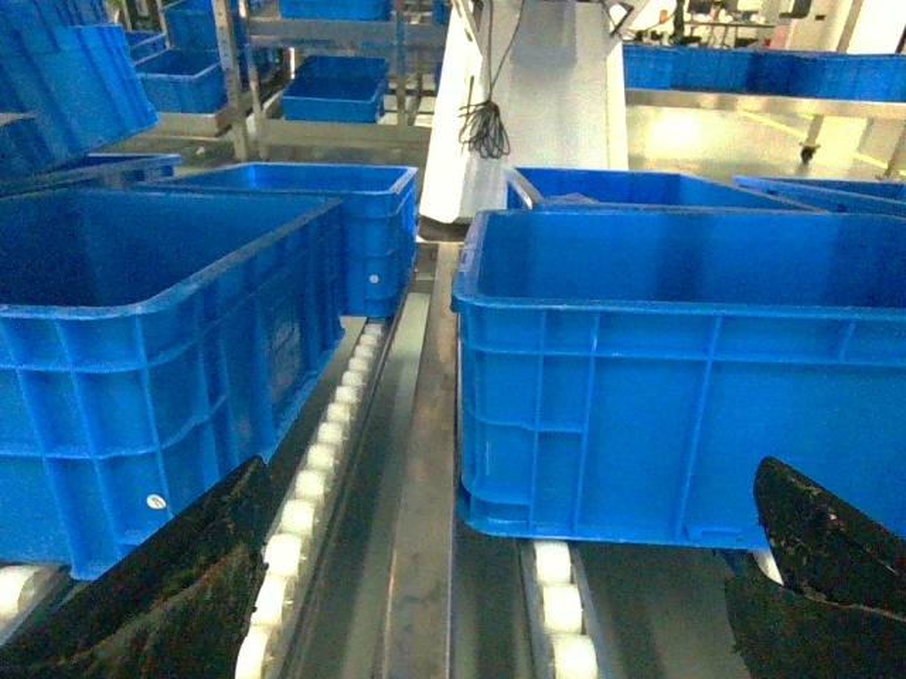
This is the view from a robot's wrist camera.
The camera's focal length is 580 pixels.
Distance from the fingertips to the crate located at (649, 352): 232 mm.
